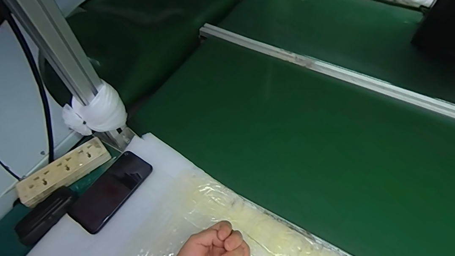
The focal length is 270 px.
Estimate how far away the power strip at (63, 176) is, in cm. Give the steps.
Opposite edges: (19, 198), (104, 146)
Actual size ~ 20.5 cm
Apparent size = sqrt((104 - 19)**2 + (198 - 146)**2) = 100 px
Depth = focal length * actual size / apparent size = 270 * 20.5 / 100 = 55.4 cm
